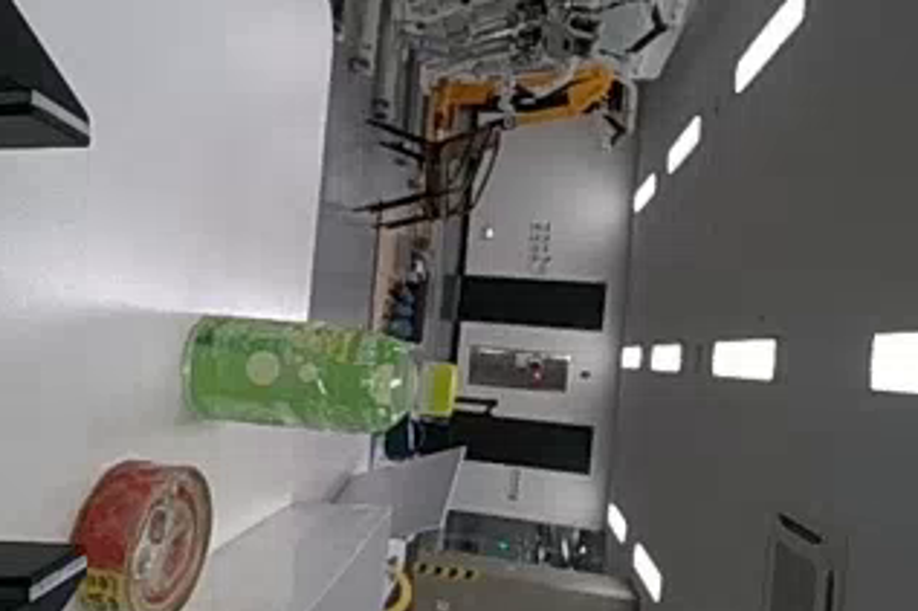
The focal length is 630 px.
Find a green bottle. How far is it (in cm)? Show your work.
Position in the image: (299, 377)
Edge pixels: (181, 362), (414, 385)
Apparent size = sqrt((414 - 181)^2 + (385 - 362)^2) = 234 px
Actual size: about 13.3 cm
Depth = focal length * actual size / apparent size = 630 * 13.3 / 234 = 35.8 cm
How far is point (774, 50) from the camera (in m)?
4.82
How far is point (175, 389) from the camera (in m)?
0.35
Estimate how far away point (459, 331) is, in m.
11.16
